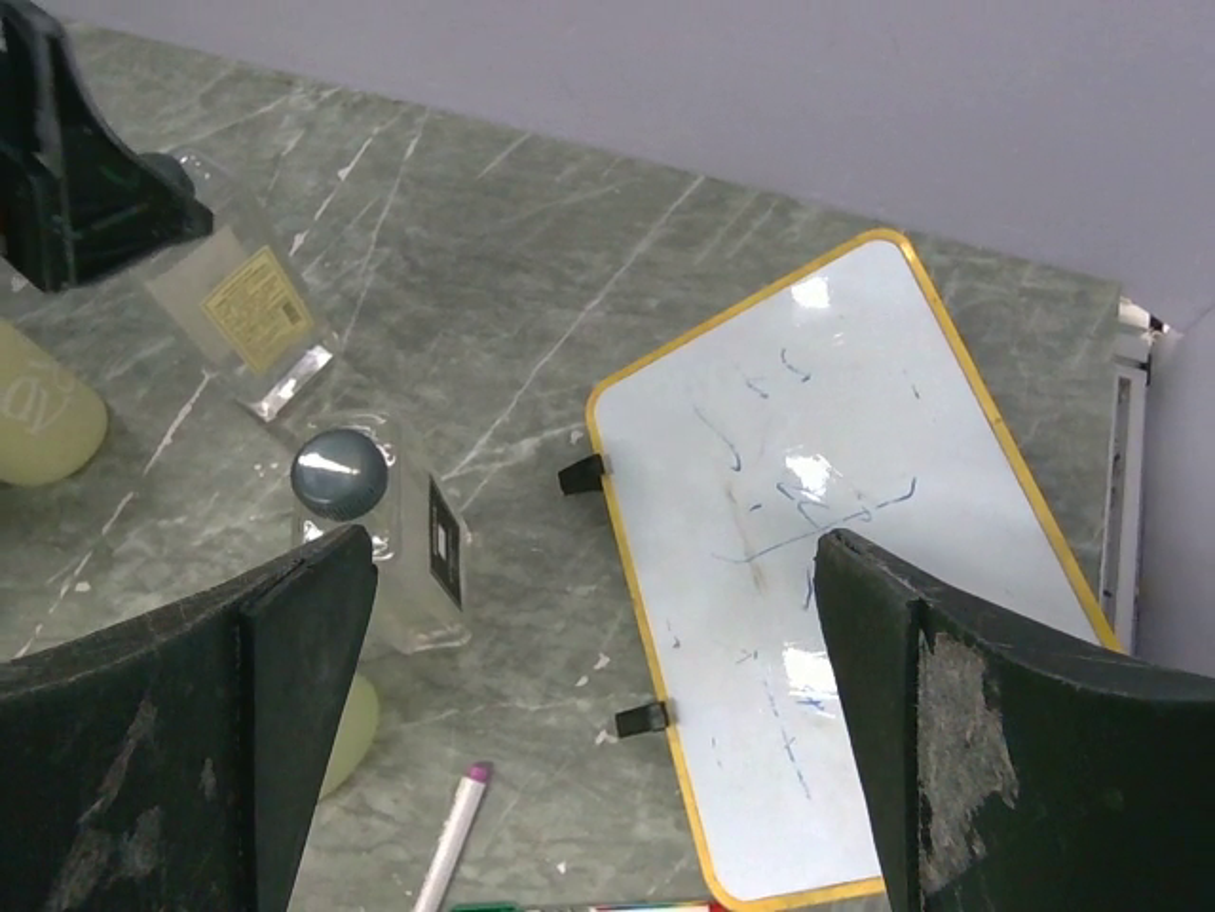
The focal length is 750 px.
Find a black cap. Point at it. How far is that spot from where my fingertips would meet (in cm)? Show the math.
Where the fingertips would meet: pixel (606, 535), depth ≈ 14.9 cm
Black cap: pixel (338, 470), depth ≈ 28.8 cm
Forward = object depth − fingertip depth = 28.8 − 14.9 = 13.9 cm
Right of the fingertips ≈ -10.6 cm
Down from the fingertips ≈ -0.9 cm
Total distance = √(forward² + right² + down²) = √(13.9² + (-10.6)² + (-0.9)²) = 17.5 cm
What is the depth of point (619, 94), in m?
0.563
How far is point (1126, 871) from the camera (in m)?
0.066
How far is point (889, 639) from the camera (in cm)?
11.1
